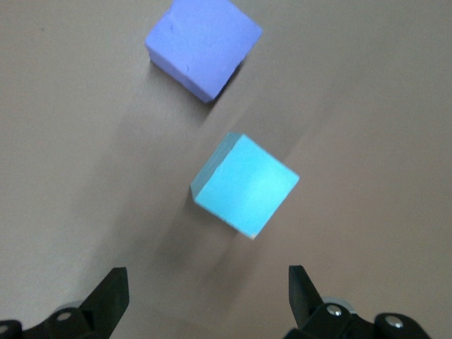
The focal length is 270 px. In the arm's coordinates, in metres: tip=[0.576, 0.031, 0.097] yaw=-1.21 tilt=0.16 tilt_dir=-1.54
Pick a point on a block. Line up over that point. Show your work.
Block: at (203, 38)
Spot straight below the gripper: (198, 214)
Error right in the picture ≈ 0.003 m
Error up in the picture ≈ 0.144 m
Picture right, in the arm's axes = (cos(yaw), sin(yaw)) = (cos(-1.21), sin(-1.21)) = (0.353, -0.936)
Picture up, in the arm's axes = (-sin(yaw), cos(yaw)) = (0.936, 0.353)
Move = error right × picture right + error up × picture up = 0.003 × (0.353, -0.936) + 0.144 × (0.936, 0.353) = (0.136, 0.048) m
Goal = tip + move = (0.576, 0.031) + (0.136, 0.048) = (0.712, 0.079) m
Length of the move = √(0.136² + 0.048²) = 0.144 m
Already lined up (within 0.02 m)? 0.144 ≥ 0.02, so no
